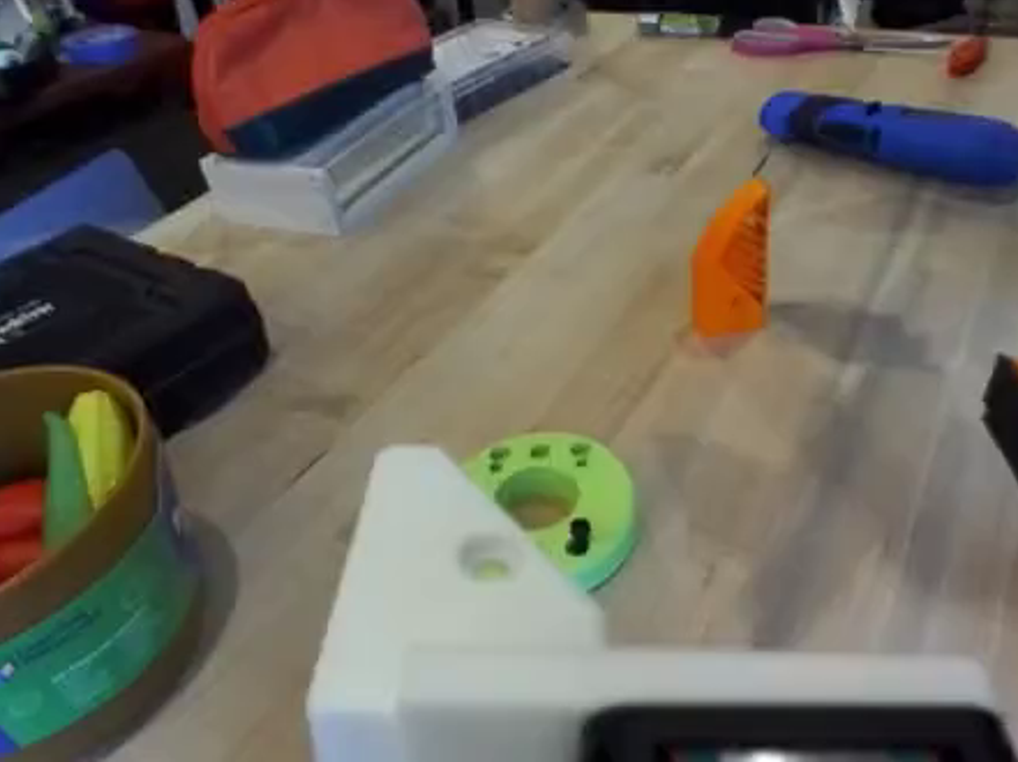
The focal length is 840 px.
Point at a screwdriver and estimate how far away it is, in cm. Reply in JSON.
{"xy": [903, 135], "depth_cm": 60.1}
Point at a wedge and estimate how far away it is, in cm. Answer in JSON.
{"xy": [732, 259], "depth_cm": 45.8}
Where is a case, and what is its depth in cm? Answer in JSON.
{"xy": [63, 324], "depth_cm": 44.3}
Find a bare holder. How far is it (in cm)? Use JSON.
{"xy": [601, 495], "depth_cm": 37.1}
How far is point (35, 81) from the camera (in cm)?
132.1
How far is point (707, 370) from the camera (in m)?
0.464
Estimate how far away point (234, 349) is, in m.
0.473
